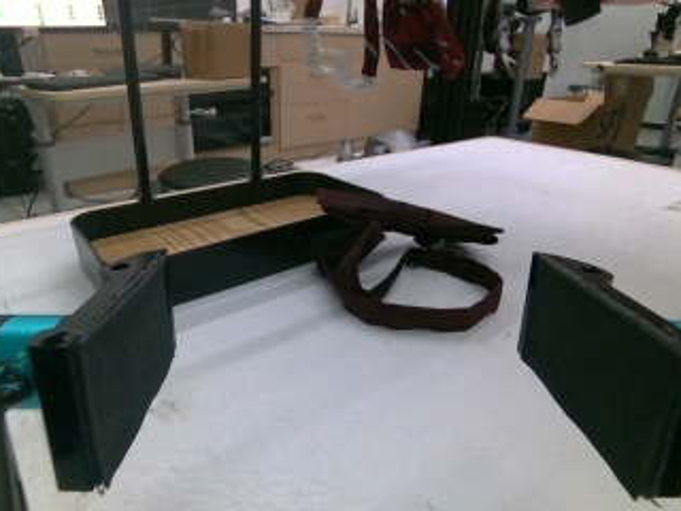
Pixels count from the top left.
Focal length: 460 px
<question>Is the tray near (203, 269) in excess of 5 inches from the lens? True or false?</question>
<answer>true</answer>
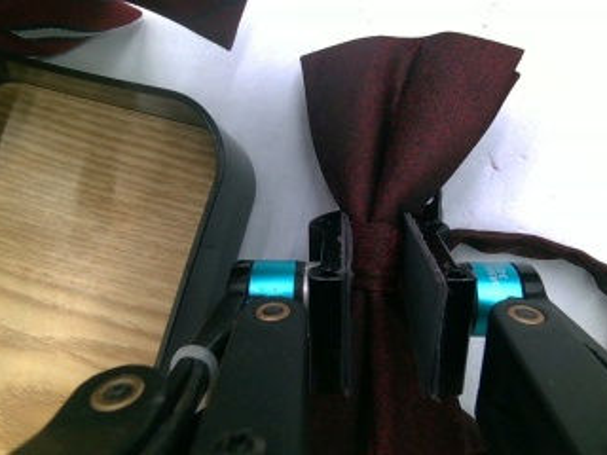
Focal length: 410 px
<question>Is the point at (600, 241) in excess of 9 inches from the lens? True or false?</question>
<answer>false</answer>
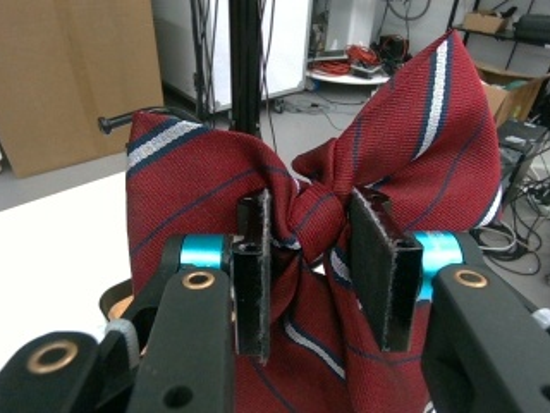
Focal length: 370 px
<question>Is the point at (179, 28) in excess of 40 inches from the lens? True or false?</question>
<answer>true</answer>
